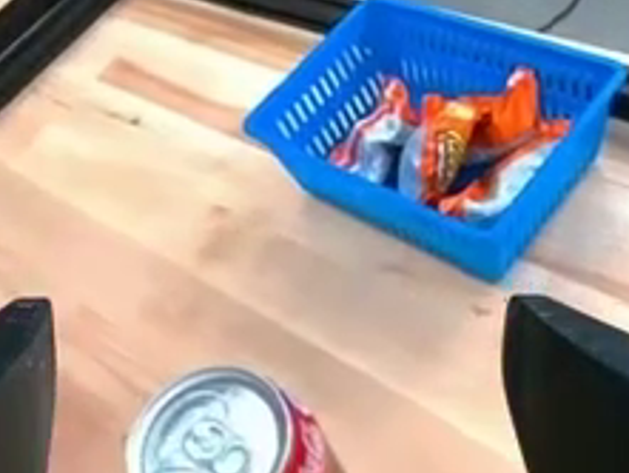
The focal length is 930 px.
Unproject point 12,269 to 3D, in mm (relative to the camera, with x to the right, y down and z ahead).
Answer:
(-182, 20, 544)

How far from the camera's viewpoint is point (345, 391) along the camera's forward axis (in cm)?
43.2

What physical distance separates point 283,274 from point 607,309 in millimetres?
157

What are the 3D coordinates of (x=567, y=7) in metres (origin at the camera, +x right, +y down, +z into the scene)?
(0.483, -0.445, 1.827)

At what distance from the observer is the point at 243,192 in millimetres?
530

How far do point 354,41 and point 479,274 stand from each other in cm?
15.3

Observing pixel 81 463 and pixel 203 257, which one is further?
pixel 203 257

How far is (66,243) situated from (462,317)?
0.240 meters

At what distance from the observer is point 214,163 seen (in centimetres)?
54.9

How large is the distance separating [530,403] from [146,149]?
19.54 inches

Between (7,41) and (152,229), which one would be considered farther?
(7,41)

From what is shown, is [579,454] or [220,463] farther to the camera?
[220,463]

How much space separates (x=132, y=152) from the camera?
0.578m

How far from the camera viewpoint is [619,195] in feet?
1.506

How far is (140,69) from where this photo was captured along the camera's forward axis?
63.1cm

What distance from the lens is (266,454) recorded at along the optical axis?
28.4cm

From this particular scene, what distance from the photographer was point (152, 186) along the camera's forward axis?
55.4 centimetres

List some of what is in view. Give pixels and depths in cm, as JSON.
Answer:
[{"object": "blue basket", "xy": [436, 135], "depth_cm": 45.2}]
